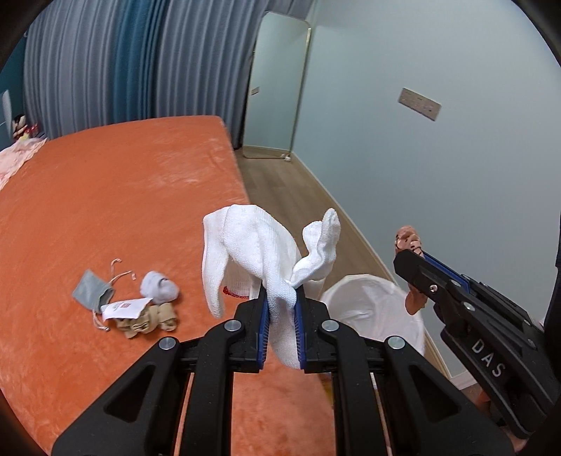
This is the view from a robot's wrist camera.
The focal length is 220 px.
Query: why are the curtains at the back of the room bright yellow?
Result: they aren't yellow, they're blue and grey.
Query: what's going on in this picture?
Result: a black gripper is holding up a limp white cloth item in a bedroom, with a few small things lying on the bed and a white-lined bin on the floor.
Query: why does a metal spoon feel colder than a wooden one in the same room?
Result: metal carries heat away from your hand faster than wood does.
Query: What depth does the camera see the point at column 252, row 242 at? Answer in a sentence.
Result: From the look of it, the point at column 252, row 242 is 4.7 in from the camera.
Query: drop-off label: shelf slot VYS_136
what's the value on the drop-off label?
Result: the label says VYS_136.
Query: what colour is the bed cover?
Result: reddish orange
